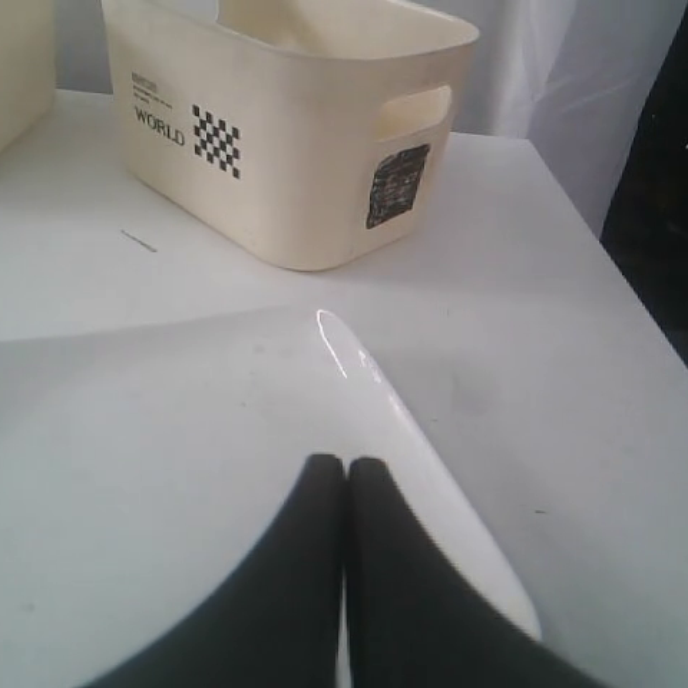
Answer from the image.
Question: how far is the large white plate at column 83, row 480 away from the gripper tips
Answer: 22.8 centimetres

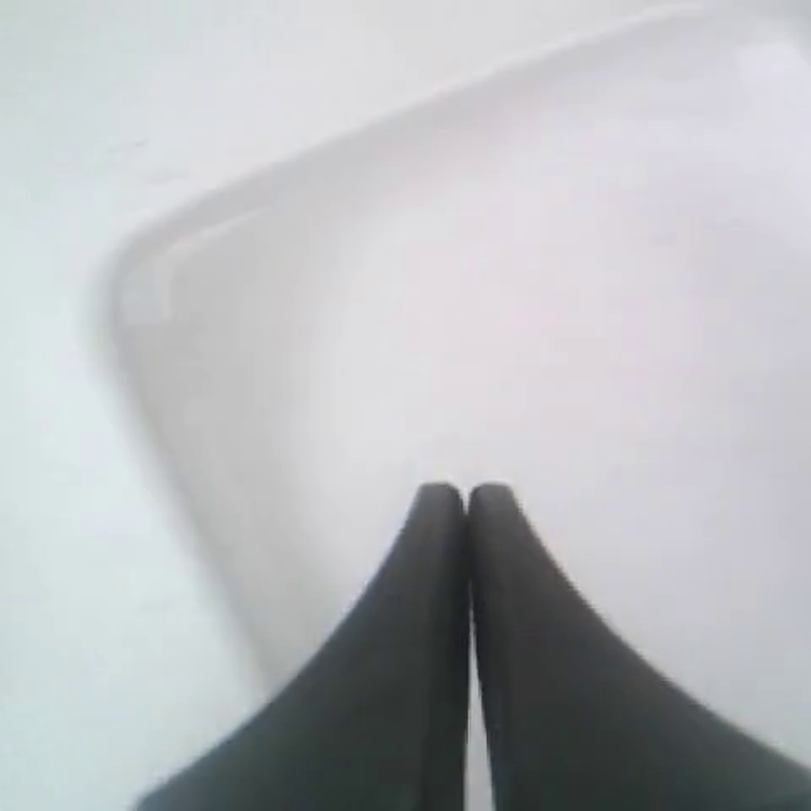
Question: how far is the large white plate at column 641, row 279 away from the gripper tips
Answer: 15.8 centimetres

